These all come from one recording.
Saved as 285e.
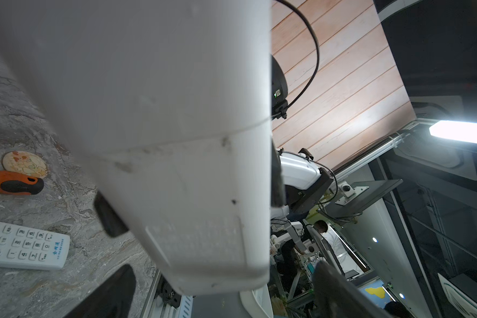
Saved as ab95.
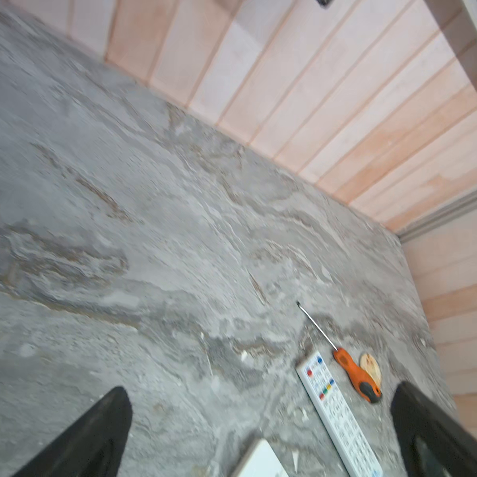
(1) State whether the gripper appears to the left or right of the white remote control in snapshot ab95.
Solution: Left
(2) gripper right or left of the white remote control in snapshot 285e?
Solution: Right
